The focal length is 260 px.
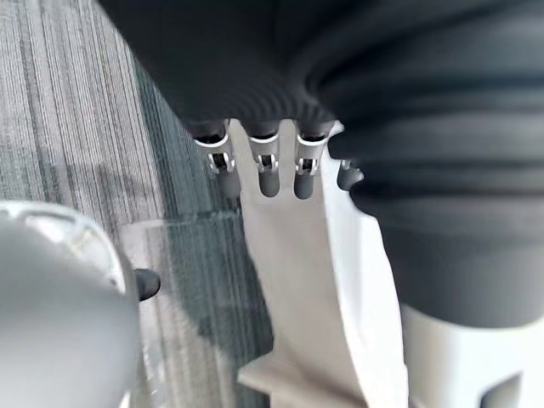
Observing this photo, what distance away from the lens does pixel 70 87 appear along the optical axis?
460 millimetres

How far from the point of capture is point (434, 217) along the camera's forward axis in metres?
0.056

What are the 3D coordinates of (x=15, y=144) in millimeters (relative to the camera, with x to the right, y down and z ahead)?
(-431, -110, 417)

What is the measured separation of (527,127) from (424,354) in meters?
0.062

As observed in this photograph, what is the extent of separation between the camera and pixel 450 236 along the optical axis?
57 millimetres

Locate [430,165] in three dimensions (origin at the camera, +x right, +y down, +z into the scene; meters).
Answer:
(0.031, -0.010, 0.053)

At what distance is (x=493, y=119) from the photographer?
4.6cm

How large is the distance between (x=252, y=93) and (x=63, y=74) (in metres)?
0.579

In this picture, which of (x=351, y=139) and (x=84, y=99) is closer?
(x=351, y=139)

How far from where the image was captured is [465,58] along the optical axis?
4.3 cm

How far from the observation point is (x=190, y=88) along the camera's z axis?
0.246 feet

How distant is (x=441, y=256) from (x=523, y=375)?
0.144 ft

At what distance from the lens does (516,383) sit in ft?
0.230

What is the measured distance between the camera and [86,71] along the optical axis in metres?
0.474

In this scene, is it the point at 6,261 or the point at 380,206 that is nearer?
the point at 380,206

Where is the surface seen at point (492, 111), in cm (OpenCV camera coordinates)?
(3.8, -1.8, 4.5)

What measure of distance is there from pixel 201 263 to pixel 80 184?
0.259 metres

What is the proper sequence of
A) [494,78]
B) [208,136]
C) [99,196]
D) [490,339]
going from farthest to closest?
[99,196] → [208,136] → [490,339] → [494,78]

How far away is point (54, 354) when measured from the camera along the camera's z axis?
150 millimetres

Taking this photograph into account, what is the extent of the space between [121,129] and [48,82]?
0.135 m

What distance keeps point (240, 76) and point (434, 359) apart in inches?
3.67

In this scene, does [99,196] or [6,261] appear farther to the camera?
[99,196]

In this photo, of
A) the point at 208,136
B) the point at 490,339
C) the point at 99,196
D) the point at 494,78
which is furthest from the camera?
the point at 99,196
